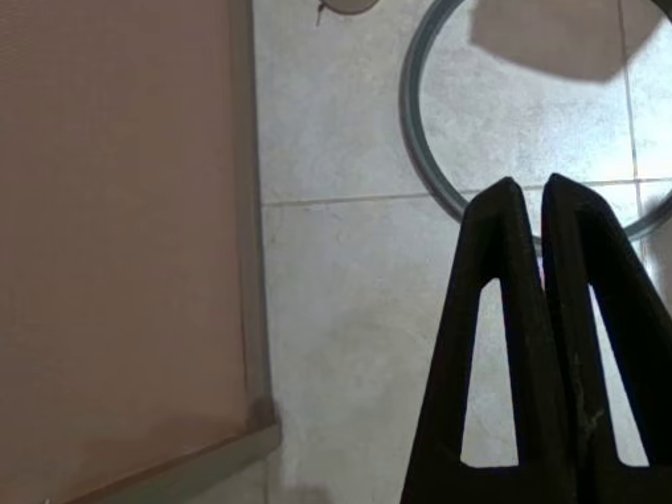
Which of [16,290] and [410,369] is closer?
[16,290]

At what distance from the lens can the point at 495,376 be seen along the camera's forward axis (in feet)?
2.25

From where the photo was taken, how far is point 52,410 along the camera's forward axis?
0.37 metres

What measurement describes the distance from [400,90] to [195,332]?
27.7 centimetres

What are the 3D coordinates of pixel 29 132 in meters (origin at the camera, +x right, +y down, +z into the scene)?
(-0.123, -0.048, 0.371)

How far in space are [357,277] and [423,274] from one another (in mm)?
52

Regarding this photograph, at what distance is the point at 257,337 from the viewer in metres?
0.65

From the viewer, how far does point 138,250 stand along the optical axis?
1.504ft

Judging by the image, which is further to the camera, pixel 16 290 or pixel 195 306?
pixel 195 306

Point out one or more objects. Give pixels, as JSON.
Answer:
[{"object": "grey rim ring", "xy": [564, 90]}]

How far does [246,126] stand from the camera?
0.67 m

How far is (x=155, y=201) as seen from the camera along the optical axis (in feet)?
1.58

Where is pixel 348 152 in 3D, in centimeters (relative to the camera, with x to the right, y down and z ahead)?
(1.1, -7.9, 69.5)

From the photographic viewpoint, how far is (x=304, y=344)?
68.2 centimetres

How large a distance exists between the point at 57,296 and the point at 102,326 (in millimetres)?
42

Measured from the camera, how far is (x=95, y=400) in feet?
1.33

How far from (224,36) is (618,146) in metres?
0.31
